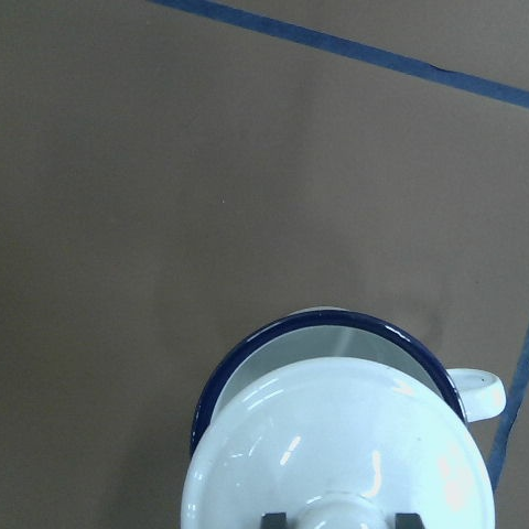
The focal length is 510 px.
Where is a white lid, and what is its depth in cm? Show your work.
Position in the image: (345, 440)
Endpoints: (200, 443), (474, 443)
Size in the image = 474 − 200 = 274 px
True size ≈ 8.9 cm
Distance = focal length × true size / size in the image = 510 × 8.9 / 274 = 16.6 cm
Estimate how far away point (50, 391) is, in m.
0.302
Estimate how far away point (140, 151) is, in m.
0.300
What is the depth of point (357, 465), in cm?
15.6
